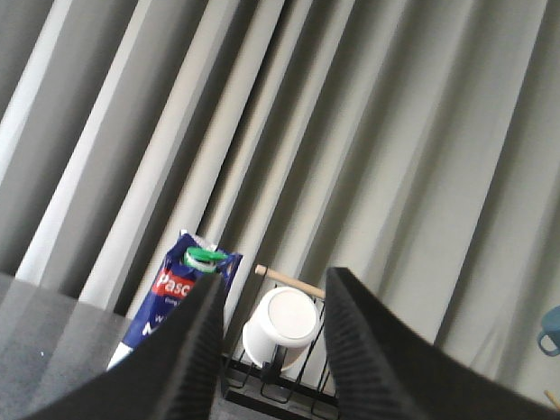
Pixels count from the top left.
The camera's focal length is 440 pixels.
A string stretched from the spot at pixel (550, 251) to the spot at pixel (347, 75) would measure 21.2 inches.
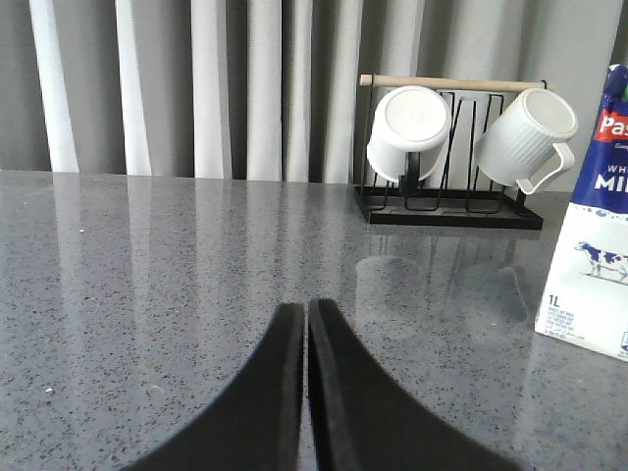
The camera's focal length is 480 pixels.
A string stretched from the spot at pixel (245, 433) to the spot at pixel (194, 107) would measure 28.9 inches.
